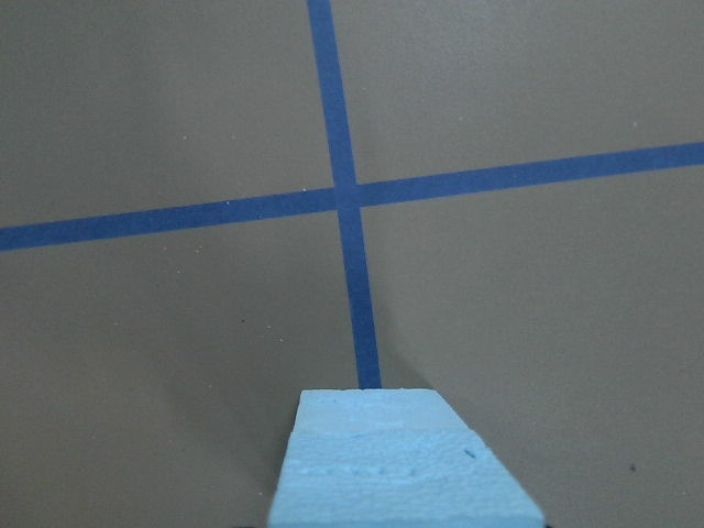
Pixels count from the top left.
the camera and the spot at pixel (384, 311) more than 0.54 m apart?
No.
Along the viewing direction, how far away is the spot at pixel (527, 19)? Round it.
Around 22 cm.
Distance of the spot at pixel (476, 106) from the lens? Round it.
Around 22 cm.
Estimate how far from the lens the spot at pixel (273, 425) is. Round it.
Around 22 cm.
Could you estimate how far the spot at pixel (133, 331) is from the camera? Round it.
Around 22 cm.
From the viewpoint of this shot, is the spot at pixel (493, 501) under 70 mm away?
No.
